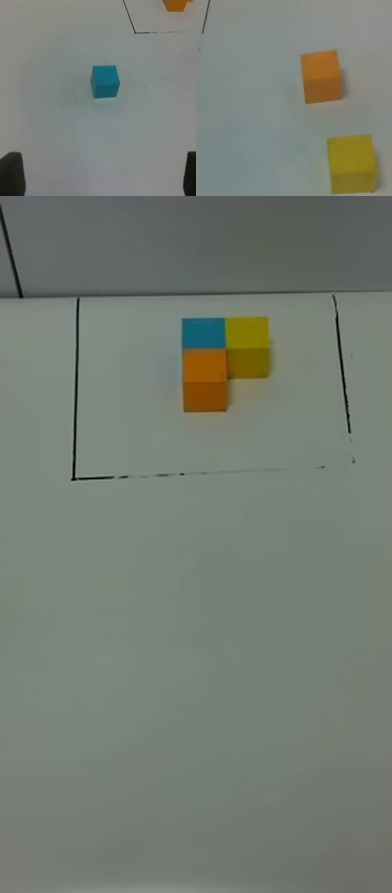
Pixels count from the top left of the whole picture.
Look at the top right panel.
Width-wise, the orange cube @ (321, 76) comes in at 4.0cm.
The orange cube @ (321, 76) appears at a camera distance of 43.0cm.
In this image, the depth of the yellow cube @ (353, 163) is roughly 36.0cm.
